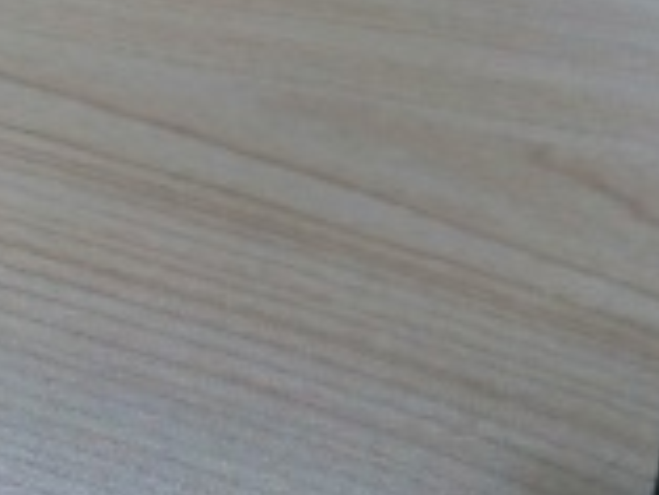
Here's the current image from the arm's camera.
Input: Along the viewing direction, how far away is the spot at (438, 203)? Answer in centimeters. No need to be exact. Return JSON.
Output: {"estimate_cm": 13}
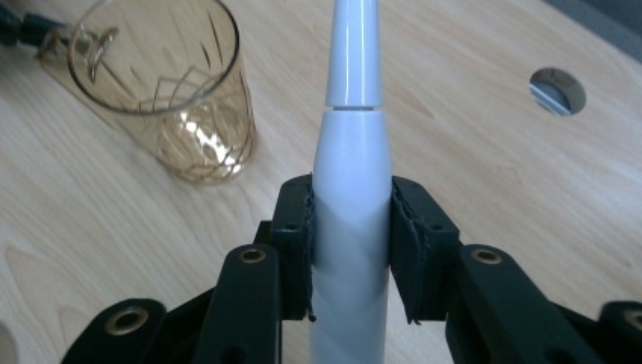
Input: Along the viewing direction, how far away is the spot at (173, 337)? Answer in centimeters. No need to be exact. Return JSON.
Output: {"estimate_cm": 6}
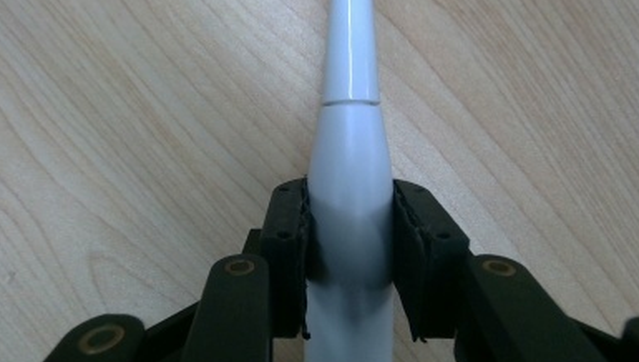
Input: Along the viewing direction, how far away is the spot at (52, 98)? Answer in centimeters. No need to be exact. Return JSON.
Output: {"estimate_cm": 11}
